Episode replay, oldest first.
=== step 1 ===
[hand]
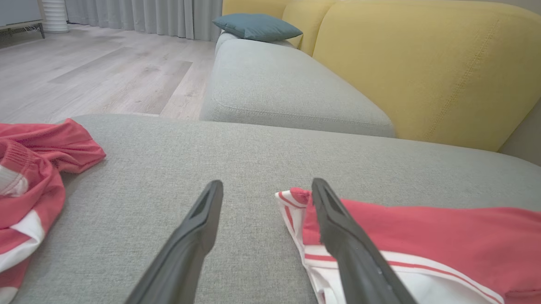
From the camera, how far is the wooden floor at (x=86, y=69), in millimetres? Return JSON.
{"answer_mm": 1569}
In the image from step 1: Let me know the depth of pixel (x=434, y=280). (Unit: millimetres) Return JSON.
{"answer_mm": 159}
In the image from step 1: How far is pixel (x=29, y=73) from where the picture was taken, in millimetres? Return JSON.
{"answer_mm": 1349}
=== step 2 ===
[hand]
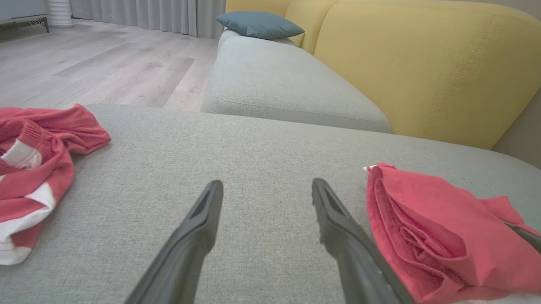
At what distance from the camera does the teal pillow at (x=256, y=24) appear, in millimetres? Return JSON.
{"answer_mm": 1537}
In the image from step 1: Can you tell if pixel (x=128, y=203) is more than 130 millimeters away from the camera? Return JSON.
{"answer": true}
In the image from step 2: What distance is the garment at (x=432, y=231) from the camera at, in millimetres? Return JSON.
{"answer_mm": 174}
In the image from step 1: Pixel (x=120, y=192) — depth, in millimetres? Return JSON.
{"answer_mm": 216}
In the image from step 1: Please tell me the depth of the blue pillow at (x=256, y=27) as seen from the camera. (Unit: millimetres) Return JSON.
{"answer_mm": 1513}
